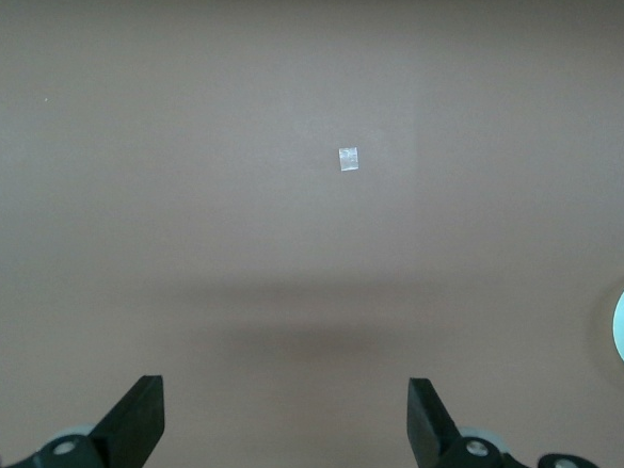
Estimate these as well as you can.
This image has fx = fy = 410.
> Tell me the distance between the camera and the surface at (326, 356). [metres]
0.582 meters.
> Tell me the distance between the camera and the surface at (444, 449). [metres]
0.112 meters.
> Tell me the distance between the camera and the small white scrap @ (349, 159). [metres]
0.560 meters.
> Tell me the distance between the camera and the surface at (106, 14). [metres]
0.549 meters.
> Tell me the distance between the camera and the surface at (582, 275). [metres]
0.568 meters.
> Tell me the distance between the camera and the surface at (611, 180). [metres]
0.557 meters.
